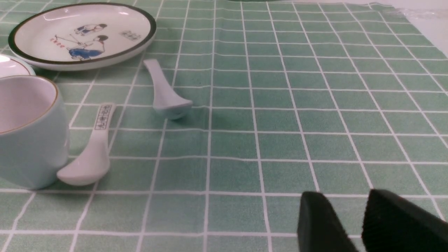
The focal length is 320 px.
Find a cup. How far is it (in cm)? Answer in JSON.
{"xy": [35, 133], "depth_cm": 22.5}
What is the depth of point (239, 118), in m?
0.347
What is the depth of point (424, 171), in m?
0.300
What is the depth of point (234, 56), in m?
0.447
